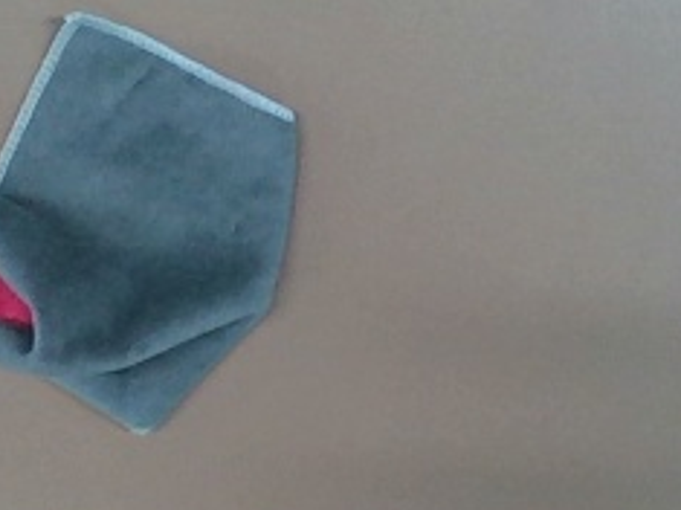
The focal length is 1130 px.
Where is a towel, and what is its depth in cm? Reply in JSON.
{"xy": [128, 221], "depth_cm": 56.9}
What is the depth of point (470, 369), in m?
0.597
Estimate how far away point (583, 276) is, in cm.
58.5
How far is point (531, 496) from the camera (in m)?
0.617
